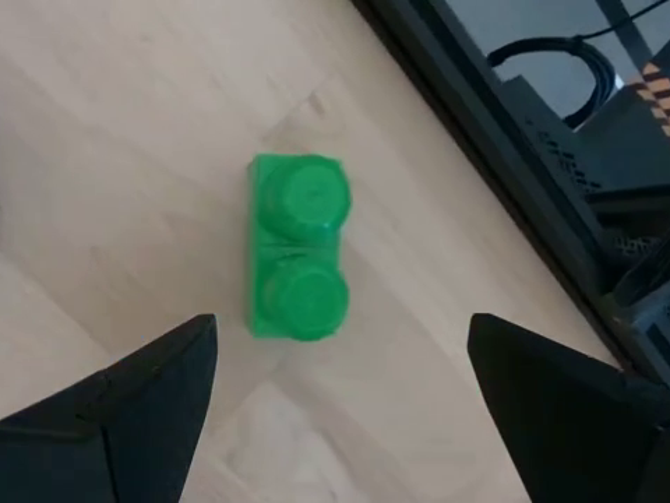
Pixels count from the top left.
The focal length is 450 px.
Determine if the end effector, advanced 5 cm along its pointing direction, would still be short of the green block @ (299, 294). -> no
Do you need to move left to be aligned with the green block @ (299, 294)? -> yes
